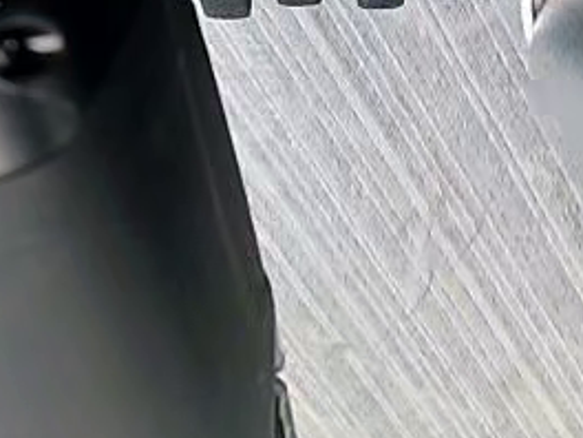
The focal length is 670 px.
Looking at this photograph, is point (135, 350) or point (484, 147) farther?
point (484, 147)

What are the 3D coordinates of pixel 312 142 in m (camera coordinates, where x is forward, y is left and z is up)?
(0.713, -0.022, 0.082)

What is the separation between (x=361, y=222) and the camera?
29.88 inches

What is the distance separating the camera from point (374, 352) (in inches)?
34.25

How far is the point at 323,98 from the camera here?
2.226 ft

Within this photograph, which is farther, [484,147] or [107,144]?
[484,147]

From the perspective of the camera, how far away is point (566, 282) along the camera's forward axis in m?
0.734

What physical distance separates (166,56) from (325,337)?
837mm

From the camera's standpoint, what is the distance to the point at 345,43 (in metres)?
0.637

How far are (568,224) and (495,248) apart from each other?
0.082 m

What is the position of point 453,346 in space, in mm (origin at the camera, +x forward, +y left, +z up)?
(831, -197, -152)

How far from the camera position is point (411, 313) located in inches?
32.12

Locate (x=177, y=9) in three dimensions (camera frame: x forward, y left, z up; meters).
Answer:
(0.060, 0.011, 0.019)

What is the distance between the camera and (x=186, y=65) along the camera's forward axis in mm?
60

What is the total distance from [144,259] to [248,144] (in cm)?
69.0

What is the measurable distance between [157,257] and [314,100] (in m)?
0.642

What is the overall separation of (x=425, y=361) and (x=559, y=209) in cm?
27.5

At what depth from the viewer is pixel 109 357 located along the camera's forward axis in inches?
2.11

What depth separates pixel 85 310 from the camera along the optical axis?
0.051 meters
